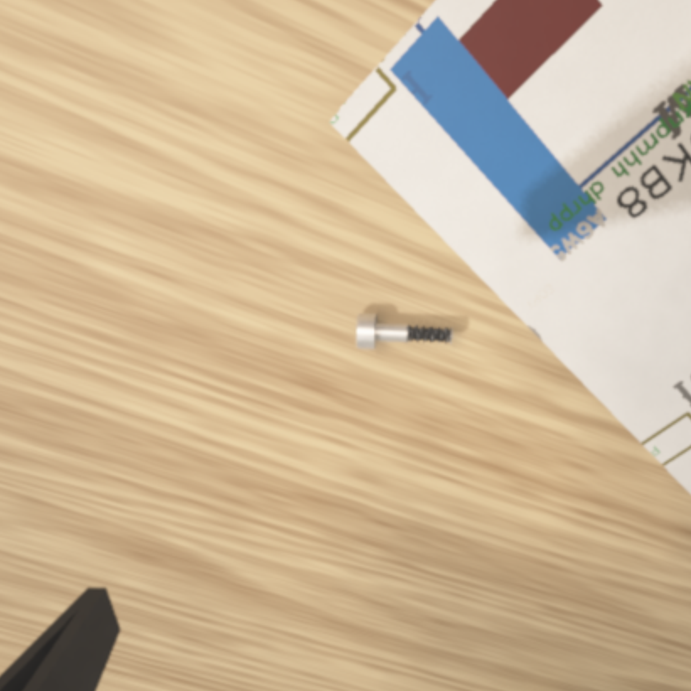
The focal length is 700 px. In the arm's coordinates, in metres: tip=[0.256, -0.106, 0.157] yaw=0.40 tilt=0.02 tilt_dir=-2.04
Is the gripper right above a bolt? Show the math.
Bolt: pixel (395, 332)
Spot straight below the gripper: (444, 299)
Gap right in the picture ≈ -0.015 m
Gap up in the picture ≈ -0.008 m
Picture right, in the arm's axes = (cos(yaw), sin(yaw)) = (cos(0.40), sin(0.40)) = (0.921, 0.389)
Picture up, in the arm's axes = (-sin(yaw), cos(yaw)) = (-0.389, 0.921)
Move = gap right * picture right + gap up * picture up = -0.015 * (0.921, 0.389) + (-0.008) * (-0.389, 0.921) = (-0.011, -0.013) m
Goal = tip + move = (0.256, -0.106) + (-0.011, -0.013) = (0.245, -0.119) m
Length of the move = sqrt((-0.011)^2 + (-0.013)^2) = 0.017 m
Lined up (within 0.02 m)? 0.017 < 0.02, so yes
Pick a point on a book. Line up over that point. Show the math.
Book: pixel (686, 208)
Spot straight below the gripper: (444, 299)
Gap right in the picture ≈ 0.064 m
Gap up in the picture ≈ 0.036 m
Picture right, in the arm's axes = (cos(yaw), sin(yaw)) = (cos(0.40), sin(0.40)) = (0.921, 0.389)
Picture up, in the arm's axes = (-sin(yaw), cos(yaw)) = (-0.389, 0.921)
Move = gap right * picture right + gap up * picture up = 0.064 * (0.921, 0.389) + 0.036 * (-0.389, 0.921) = (0.045, 0.058) m
Goal = tip + move = (0.256, -0.106) + (0.045, 0.058) = (0.301, -0.048) m
Length of the move = sqrt(0.045^2 + 0.058^2) = 0.073 m
Lined up before the move (within 0.02 m)? 0.073 >= 0.02, so no
